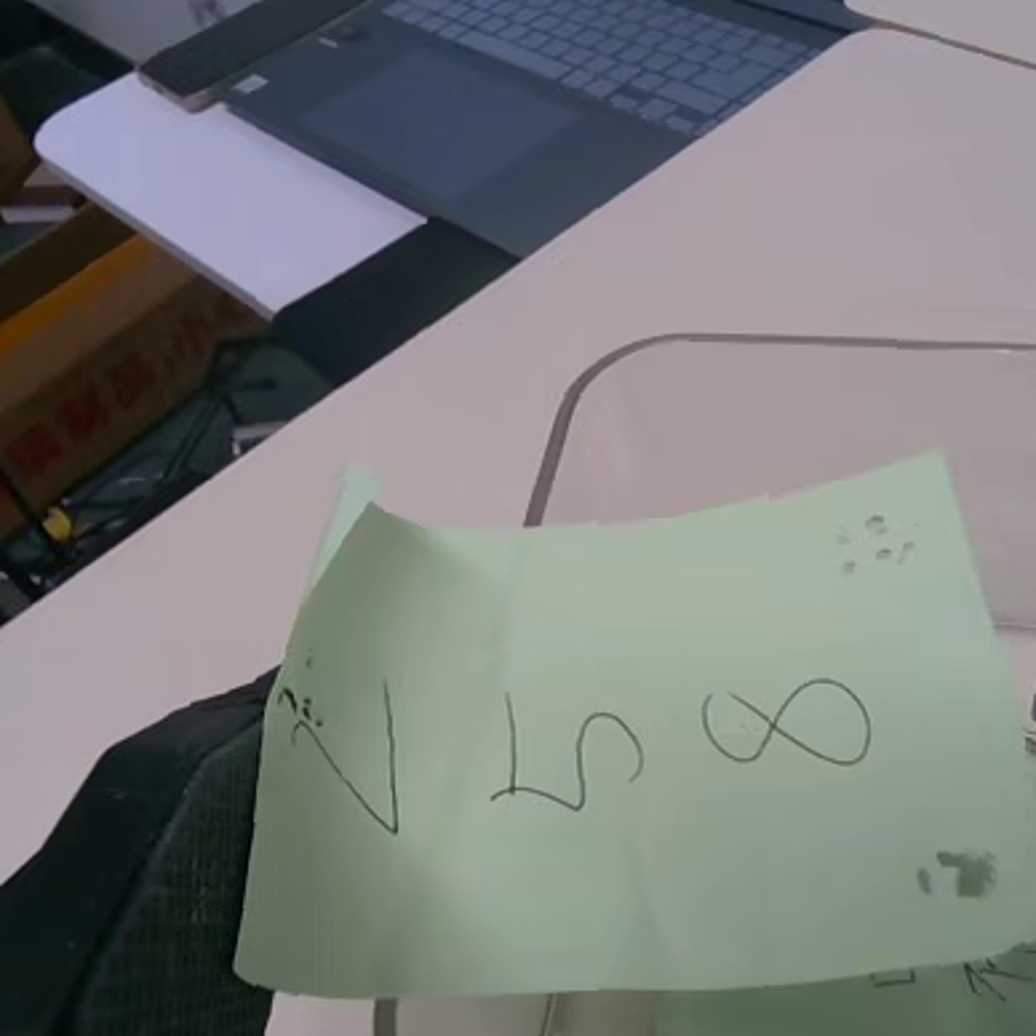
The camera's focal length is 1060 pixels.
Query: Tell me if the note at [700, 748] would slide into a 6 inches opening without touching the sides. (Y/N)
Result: Y
